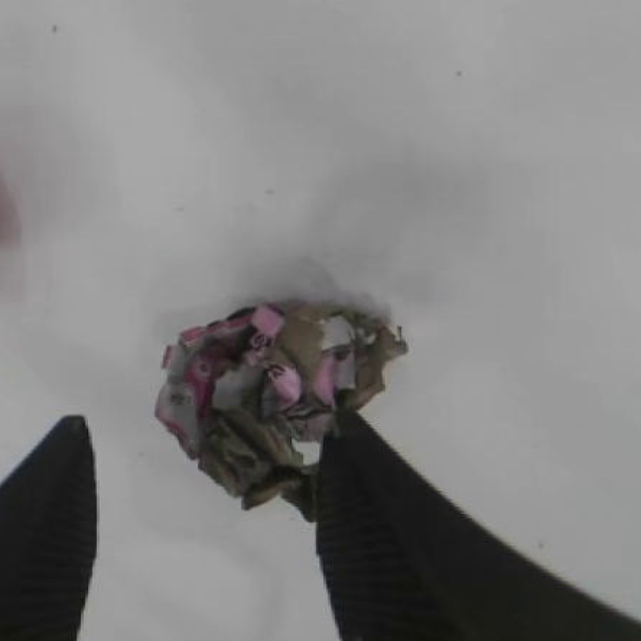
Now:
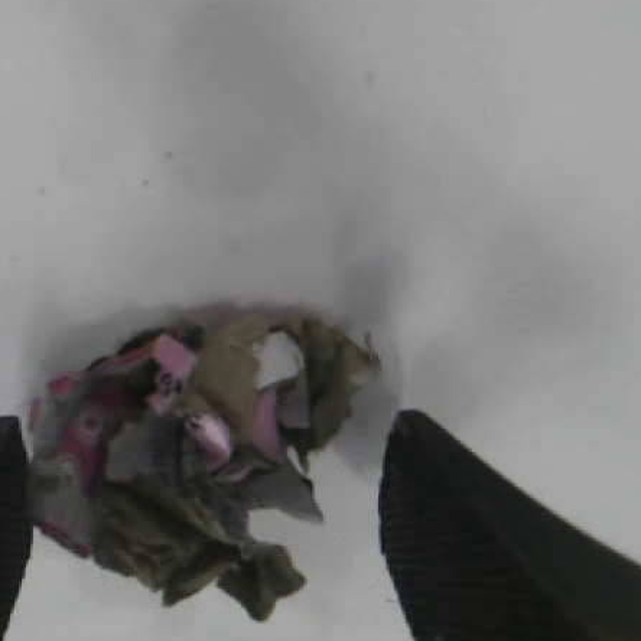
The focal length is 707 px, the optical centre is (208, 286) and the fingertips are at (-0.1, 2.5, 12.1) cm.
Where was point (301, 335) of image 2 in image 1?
[353, 320]
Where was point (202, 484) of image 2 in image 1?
[276, 419]
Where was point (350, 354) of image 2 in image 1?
[386, 339]
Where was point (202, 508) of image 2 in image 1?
[276, 434]
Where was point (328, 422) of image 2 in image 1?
[367, 387]
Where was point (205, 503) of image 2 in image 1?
[279, 430]
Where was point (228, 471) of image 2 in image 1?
[296, 409]
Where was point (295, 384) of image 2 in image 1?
[346, 354]
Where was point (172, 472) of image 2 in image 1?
[254, 412]
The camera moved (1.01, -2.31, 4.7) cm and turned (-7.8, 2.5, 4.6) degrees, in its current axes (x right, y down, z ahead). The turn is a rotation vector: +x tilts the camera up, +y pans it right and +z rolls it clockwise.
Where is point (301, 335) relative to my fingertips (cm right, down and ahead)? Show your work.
In image 1: (353, 320)
Lens distortion: small
Corrected for the turn = (353, 320) rotated by (7.8, -2.5, -4.6) degrees = (320, 213)
Shift in y = 213 - 335 = -122 px
Pixels from centre = 213 - 286 = -73 px
Depth = (focal length * move down - pixels from centre * move ahead) / shift = (707 * (-2.31) - (-73) * 4.7) / (-122) = (-1633.17 - (-343.1)) / (-122) = -1290.07 / (-122) = 10.6 cm
Right of the camera = (x - centre x) * depth / focal length = (301 - 208) * 10.6 / 707 = 1.4 cm
Down from the camera = (y - centre y) * depth / focal length = (335 - 286) * 10.6 / 707 = 0.7 cm
From the fingertips = (right, down, depth) - fingertips = (1.4, 0.7, 10.6) - (-0.1, 2.5, 12.1) = (1.5, -1.8, -1.5) cm
Would closing now pinch that exact spot? no
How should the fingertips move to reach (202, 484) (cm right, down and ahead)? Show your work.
In image 1: (276, 419)
Lens distortion: small
Corrected for the turn = (276, 419) rotated by (7.8, -2.5, -4.6) degrees = (251, 317)
Shift in y = 317 - 484 = -167 px
Pixels from centre = 317 - 286 = 31 px
Depth = (focal length * move down - pixels from centre * move ahead) / shift = (707 * (-2.31) - 31 * 4.7) / (-167) = (-1633.17 - 145.7) / (-167) = -1778.87 / (-167) = 10.7 cm
Right of the camera = (x - centre x) * depth / focal length = (202 - 208) * 10.7 / 707 = -0.1 cm
Down from the camera = (y - centre y) * depth / focal length = (484 - 286) * 10.7 / 707 = 3.0 cm
From the fingertips = (right, down, depth) - fingertips = (-0.1, 3.0, 10.7) - (-0.1, 2.5, 12.1) = (0.0, 0.5, -1.4) cm
Would closing now pinch that exact spot? yes
